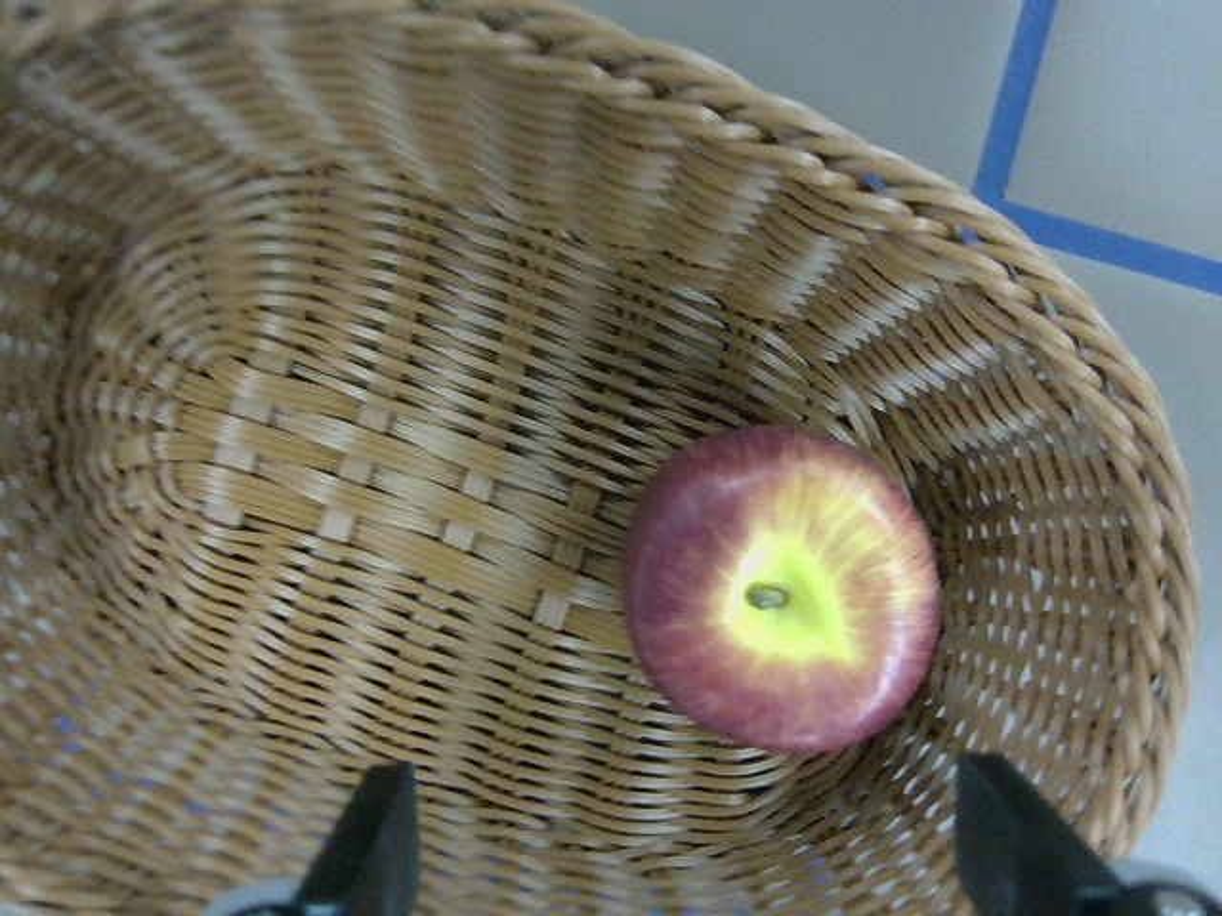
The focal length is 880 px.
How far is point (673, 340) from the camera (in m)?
0.26
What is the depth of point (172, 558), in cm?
25.9
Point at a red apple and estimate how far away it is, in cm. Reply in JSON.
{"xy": [783, 571], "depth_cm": 19.6}
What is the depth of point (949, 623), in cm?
25.7
